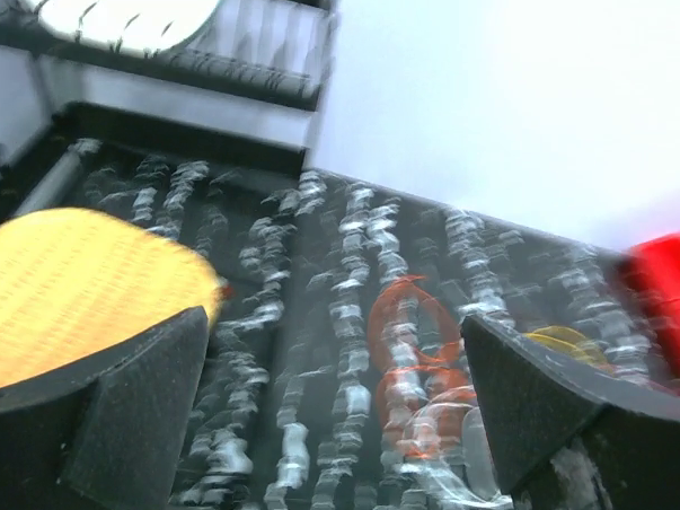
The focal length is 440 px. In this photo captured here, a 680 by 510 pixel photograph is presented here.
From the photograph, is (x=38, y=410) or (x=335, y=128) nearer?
(x=38, y=410)

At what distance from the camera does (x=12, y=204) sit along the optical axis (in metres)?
0.42

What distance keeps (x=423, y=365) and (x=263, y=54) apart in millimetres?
401

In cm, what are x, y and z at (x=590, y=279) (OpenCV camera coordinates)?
(37.7, 3.7, 65.3)

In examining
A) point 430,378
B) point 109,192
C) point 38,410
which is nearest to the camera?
point 38,410

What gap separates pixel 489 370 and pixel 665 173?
0.67m

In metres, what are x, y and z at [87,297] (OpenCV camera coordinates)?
(-0.203, 0.034, 0.352)

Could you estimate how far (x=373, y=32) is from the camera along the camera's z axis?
1.642 ft

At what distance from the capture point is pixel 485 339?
13.0 cm

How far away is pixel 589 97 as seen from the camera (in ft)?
1.78

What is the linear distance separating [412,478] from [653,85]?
0.53 metres

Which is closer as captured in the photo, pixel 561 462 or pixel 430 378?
pixel 561 462

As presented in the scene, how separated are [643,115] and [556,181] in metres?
0.13

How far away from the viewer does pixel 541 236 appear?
68.9cm

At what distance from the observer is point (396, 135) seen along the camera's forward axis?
59.8 cm

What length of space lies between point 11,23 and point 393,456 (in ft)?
1.37

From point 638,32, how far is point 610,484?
579 mm

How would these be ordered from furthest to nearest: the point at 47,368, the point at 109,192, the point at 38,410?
the point at 109,192
the point at 47,368
the point at 38,410

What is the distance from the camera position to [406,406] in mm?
423

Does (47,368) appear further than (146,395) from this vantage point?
Yes

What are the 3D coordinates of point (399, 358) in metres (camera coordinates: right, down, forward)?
(0.063, 0.108, 0.458)

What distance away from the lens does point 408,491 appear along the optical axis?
370 mm

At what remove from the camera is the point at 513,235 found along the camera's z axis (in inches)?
26.31
